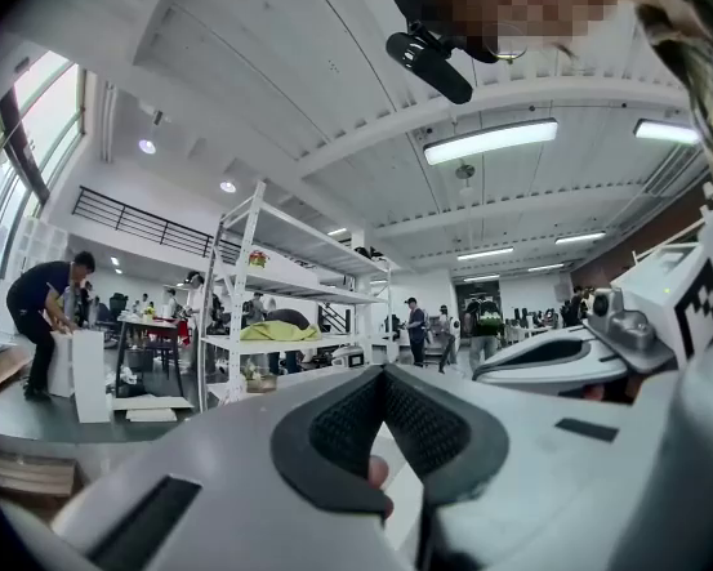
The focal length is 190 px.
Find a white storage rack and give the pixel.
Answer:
(258, 315)

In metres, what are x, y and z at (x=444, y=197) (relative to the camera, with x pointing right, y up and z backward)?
(1.263, 1.279, -2.498)

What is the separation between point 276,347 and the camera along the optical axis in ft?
3.672

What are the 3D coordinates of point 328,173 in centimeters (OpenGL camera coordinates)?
(-36.8, 136.5, -217.0)

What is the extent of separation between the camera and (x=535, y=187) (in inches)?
75.13

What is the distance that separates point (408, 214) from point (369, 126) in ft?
5.671

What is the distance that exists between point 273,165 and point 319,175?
60.3 cm

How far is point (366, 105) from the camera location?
128.7 cm

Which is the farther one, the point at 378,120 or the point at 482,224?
the point at 482,224

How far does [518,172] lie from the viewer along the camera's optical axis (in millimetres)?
1745

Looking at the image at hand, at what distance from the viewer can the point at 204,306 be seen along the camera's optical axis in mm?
1270

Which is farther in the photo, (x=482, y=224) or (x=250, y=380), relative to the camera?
(x=482, y=224)

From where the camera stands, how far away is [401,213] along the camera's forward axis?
9.777ft

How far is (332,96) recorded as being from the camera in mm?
1213

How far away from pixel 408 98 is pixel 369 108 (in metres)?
0.347

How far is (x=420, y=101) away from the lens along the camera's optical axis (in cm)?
119.0

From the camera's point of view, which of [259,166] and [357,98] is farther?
[259,166]

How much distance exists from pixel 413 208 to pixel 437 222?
47.2 centimetres
